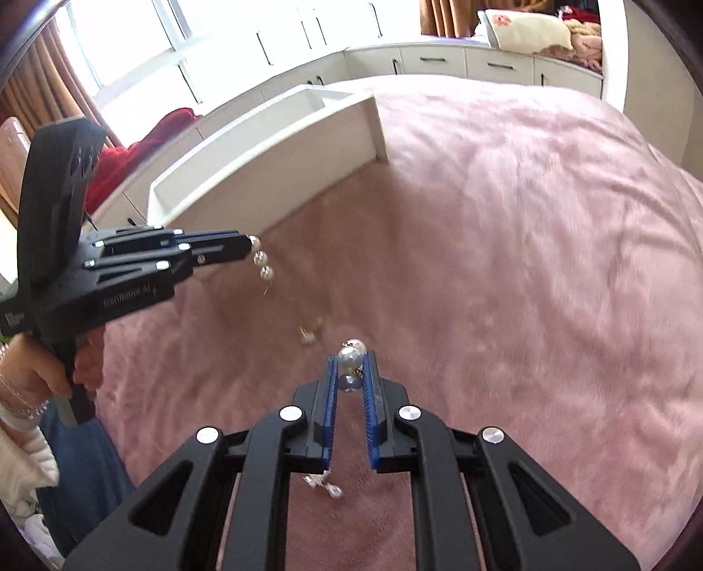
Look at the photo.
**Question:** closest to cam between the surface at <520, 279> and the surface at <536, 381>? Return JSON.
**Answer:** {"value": "surface at <536, 381>"}

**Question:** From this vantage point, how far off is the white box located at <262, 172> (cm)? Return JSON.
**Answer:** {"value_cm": 25.2}

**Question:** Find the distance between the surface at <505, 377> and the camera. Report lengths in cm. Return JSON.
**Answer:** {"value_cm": 15.9}

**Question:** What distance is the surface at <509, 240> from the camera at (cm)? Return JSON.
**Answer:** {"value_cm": 21.2}

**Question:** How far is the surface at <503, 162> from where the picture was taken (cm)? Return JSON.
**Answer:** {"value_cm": 26.1}

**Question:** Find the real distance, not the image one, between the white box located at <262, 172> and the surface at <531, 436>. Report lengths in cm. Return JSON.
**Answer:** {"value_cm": 33.0}

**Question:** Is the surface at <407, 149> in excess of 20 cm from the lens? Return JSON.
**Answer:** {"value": true}

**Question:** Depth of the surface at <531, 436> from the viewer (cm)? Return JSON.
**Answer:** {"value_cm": 13.0}

